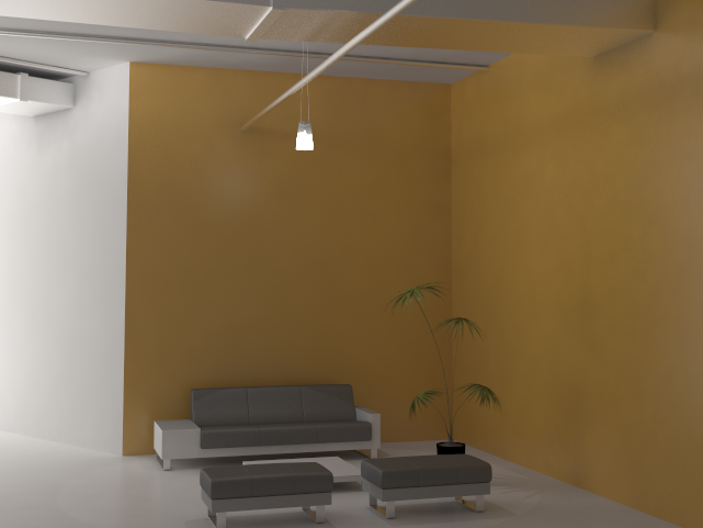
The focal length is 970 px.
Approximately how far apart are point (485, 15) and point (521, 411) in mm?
4608

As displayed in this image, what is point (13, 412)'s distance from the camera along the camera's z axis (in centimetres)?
1274

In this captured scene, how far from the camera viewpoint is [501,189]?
1100 centimetres

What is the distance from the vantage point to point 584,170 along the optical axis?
932 centimetres

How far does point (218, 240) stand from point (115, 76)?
90.0 inches

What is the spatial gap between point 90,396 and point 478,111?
18.7 feet

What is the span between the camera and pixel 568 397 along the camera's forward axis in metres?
9.60

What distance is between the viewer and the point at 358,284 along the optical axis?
11966mm

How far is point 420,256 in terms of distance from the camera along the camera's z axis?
1222 centimetres

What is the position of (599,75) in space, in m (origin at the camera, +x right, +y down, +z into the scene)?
(2.33, -1.77, 9.06)

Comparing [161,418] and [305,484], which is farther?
[161,418]

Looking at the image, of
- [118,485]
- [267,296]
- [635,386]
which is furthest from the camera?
[267,296]

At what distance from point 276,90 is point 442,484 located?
549cm

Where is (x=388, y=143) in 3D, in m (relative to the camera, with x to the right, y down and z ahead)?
(0.47, -1.51, 12.12)

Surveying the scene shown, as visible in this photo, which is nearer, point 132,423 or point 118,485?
point 118,485

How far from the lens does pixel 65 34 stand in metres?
9.94

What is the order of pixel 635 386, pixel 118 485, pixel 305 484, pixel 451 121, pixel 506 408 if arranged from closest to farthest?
pixel 305 484 → pixel 635 386 → pixel 118 485 → pixel 506 408 → pixel 451 121

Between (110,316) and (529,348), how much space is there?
4782mm

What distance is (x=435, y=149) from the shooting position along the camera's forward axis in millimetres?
12313

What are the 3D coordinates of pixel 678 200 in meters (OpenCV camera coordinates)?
(2.67, -0.52, 7.93)

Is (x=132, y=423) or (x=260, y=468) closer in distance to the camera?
(x=260, y=468)

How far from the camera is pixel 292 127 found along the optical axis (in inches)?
462

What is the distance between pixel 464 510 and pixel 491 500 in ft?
1.71
